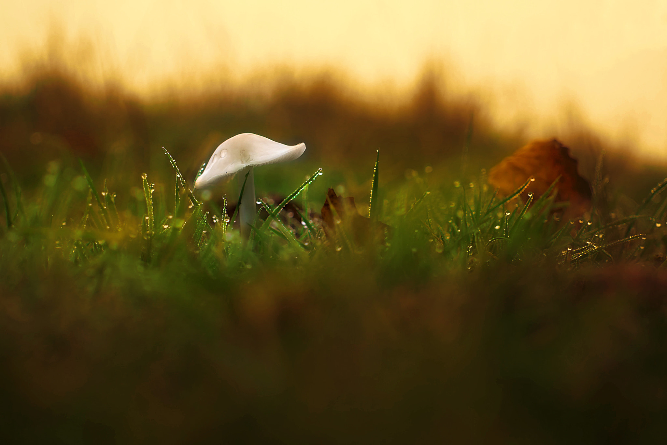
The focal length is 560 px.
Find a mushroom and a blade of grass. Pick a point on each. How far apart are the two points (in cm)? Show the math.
Mushroom: pixel (244, 163), depth: about 18.9 cm
Blade of grass: pixel (374, 195), depth: about 15.4 cm
Difference in the image plane: about 4.3 cm
Depth difference = 18.9 - 15.4 = 3.5 cm
Straight-line distance = sqrt(difference in the image plane^2 + depth difference^2) = sqrt(4.3^2 + 3.5^2) = 5.5 cm
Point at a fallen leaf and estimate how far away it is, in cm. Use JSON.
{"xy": [544, 174], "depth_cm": 21.5}
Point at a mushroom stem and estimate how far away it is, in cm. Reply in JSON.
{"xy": [247, 202], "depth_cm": 19.9}
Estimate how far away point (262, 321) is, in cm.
9.2
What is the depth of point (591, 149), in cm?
24.8
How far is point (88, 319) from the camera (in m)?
0.09
